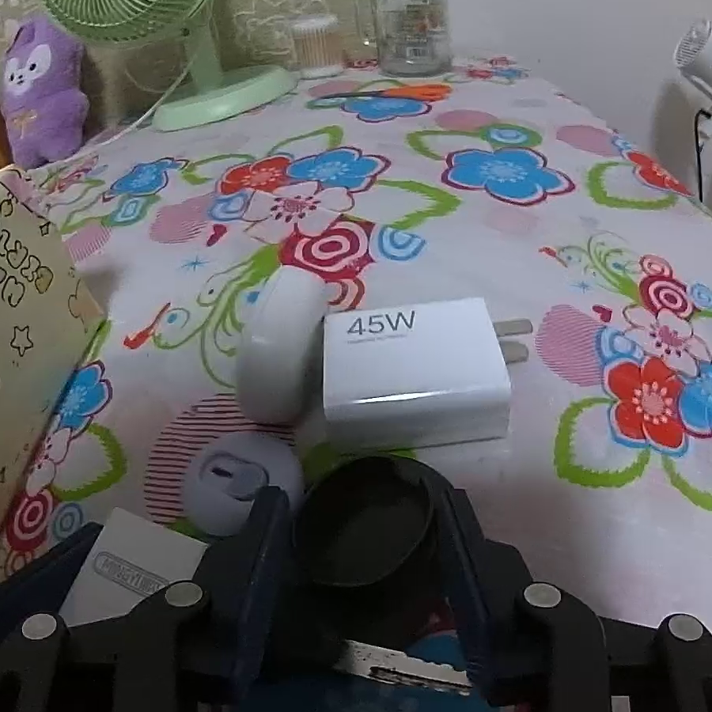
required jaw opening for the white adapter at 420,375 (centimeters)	5.5
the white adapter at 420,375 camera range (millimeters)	144
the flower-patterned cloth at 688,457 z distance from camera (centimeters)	13.6
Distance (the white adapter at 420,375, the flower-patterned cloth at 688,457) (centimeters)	9.7
